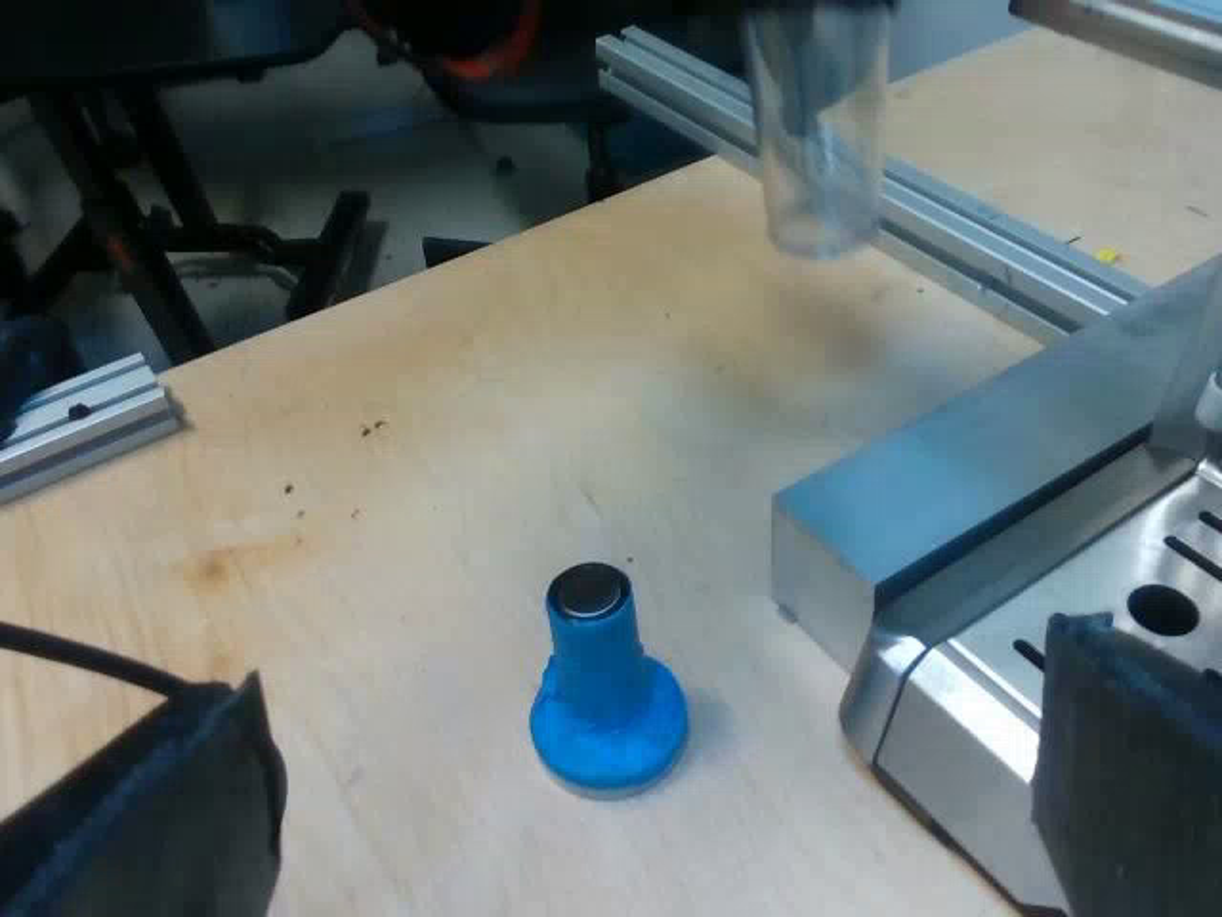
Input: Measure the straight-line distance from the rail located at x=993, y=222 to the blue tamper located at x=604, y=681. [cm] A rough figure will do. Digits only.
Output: 31
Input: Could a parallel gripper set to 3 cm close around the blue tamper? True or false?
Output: False.
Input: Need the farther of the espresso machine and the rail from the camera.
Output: rail
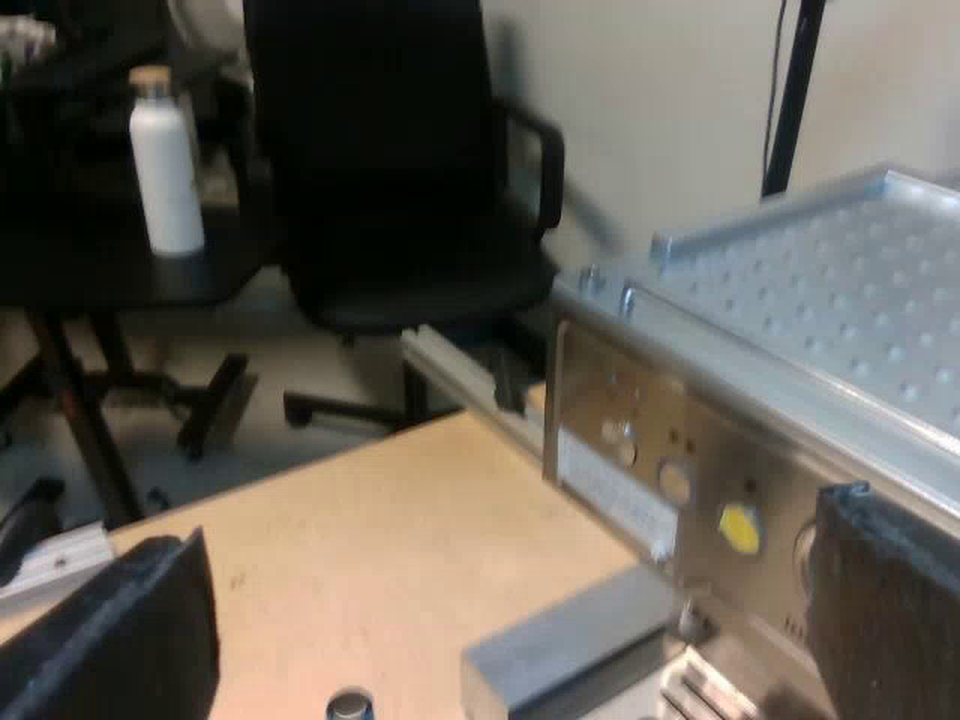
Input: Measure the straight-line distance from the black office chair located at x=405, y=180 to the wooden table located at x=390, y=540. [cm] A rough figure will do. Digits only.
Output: 120
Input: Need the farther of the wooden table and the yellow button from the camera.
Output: wooden table
